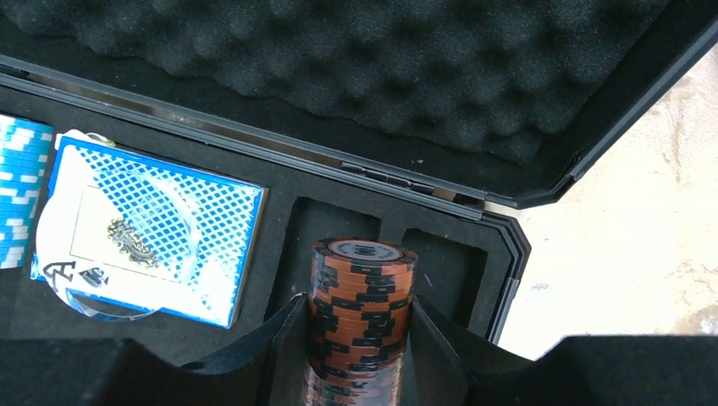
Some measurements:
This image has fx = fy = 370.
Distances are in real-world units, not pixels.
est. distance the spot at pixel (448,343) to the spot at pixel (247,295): 11 cm
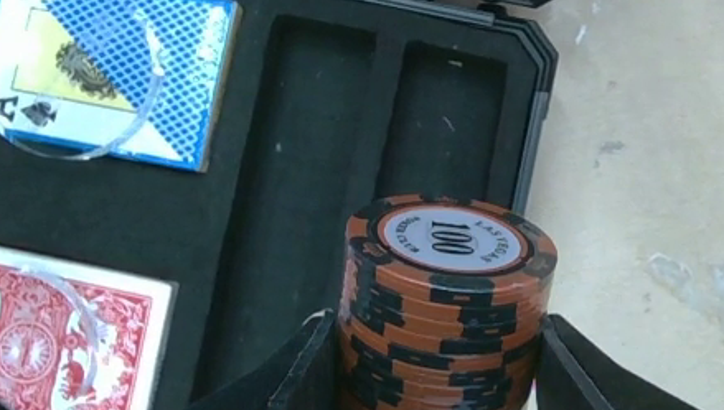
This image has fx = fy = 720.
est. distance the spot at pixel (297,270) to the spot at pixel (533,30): 13 cm
